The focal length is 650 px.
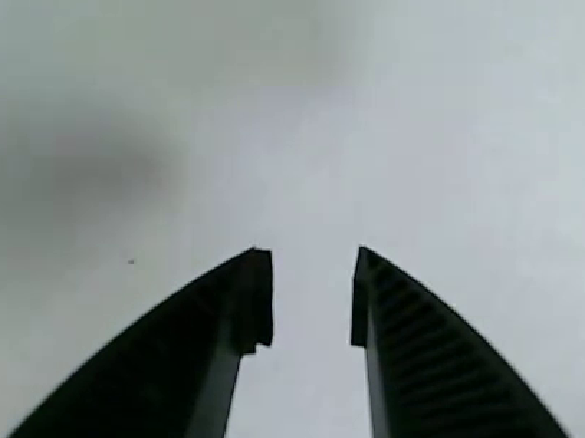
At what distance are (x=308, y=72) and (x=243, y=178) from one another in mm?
33

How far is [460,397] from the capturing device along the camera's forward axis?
0.093 metres

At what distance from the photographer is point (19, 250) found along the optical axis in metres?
0.171

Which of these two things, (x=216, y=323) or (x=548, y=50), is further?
(x=548, y=50)

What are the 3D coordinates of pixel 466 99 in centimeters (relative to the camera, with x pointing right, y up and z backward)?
(4.7, 3.2, -17.4)

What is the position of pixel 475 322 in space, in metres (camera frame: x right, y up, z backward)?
(0.050, -0.028, -0.178)

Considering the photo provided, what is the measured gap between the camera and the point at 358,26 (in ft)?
0.562

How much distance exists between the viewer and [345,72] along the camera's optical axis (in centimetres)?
17.2

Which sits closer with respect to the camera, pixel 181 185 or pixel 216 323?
pixel 216 323

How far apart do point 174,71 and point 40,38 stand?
0.035 metres

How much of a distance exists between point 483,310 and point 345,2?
0.092m

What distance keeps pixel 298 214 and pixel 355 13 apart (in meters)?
0.056

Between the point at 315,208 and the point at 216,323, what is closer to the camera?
the point at 216,323

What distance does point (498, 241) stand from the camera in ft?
0.580

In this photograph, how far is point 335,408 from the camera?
178mm

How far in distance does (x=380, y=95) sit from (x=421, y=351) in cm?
8.8

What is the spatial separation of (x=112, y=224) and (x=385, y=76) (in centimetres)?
8.3

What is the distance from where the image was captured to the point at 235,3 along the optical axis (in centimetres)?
16.9

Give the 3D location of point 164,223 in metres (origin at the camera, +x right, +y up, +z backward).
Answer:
(-0.034, -0.001, -0.173)

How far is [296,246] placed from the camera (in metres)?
0.174

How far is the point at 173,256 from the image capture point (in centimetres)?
17.3
